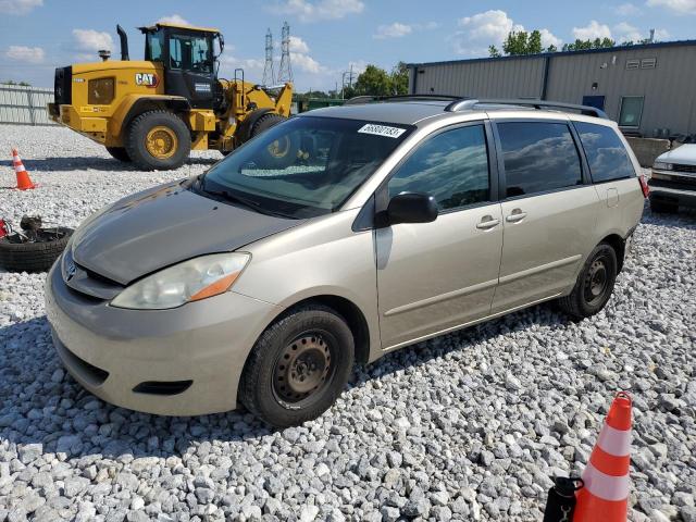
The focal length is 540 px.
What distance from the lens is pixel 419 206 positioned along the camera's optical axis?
296 cm

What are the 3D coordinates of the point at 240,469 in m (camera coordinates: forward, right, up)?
(2.69, -0.53, -1.03)

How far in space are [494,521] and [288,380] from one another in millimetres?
1211

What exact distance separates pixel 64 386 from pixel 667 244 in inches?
298

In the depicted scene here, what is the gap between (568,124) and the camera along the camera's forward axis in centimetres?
438

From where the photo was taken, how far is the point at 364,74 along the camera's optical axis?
207 ft

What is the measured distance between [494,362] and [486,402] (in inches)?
22.3

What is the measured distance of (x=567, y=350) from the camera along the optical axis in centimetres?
421

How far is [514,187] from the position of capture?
3811 millimetres

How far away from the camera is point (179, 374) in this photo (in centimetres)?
256

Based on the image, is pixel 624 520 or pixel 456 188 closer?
pixel 624 520

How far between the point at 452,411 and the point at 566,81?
21.6 m

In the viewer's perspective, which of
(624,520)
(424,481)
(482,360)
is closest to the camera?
(624,520)

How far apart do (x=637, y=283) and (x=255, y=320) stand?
15.3 ft

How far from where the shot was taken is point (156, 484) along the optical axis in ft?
8.45

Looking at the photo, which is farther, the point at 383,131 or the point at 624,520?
the point at 383,131

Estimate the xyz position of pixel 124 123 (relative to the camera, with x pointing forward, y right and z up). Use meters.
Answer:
(11.59, -4.77, 2.93)

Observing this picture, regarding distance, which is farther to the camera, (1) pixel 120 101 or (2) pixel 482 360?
(1) pixel 120 101

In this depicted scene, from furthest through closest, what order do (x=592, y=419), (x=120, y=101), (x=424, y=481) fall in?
(x=120, y=101) → (x=592, y=419) → (x=424, y=481)

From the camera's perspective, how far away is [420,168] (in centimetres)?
334

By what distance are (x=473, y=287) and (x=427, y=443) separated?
1.11m

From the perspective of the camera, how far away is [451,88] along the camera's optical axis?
85.4ft

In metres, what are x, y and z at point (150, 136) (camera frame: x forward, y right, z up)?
(11.82, -4.30, 2.71)
